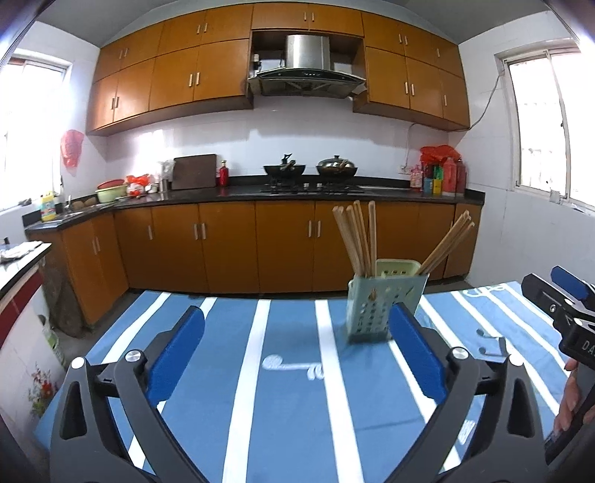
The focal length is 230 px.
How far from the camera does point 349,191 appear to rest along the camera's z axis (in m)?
1.53

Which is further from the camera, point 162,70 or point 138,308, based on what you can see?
point 162,70

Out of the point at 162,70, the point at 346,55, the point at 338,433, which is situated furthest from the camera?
the point at 346,55

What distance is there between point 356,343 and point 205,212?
127.0 centimetres

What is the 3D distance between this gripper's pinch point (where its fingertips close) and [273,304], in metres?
0.39

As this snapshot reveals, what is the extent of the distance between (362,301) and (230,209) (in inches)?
47.35

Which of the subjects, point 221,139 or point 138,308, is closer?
point 138,308

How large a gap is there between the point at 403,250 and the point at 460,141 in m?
1.36

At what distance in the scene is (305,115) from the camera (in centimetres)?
175.2

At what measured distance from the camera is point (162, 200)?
1338 millimetres

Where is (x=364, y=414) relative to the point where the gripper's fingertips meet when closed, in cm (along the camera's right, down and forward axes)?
(9.1, 19.8, 10.5)

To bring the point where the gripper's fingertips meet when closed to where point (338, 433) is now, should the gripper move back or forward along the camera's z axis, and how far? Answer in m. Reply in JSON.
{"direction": "forward", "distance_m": 0.079}

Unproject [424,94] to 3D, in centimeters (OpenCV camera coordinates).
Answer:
(106.9, -123.0, 140.4)

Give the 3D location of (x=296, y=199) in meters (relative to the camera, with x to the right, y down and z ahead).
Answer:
(-0.002, -0.258, 1.410)

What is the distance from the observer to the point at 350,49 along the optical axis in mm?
1455

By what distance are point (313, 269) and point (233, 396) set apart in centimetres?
132.1

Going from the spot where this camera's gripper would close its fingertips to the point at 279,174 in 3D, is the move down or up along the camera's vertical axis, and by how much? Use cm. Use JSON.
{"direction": "up", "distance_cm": 49.6}

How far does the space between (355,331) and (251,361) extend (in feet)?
0.61

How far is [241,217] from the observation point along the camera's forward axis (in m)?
1.41

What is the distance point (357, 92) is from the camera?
1.54m

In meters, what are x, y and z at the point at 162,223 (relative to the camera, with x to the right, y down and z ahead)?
(-0.912, -0.122, 1.372)

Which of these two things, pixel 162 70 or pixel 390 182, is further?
pixel 390 182

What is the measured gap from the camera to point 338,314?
468mm

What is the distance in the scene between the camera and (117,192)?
152.4 centimetres

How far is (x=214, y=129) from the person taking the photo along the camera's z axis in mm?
1725

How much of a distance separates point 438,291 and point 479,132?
149.6 centimetres

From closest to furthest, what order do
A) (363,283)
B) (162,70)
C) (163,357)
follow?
(163,357), (363,283), (162,70)
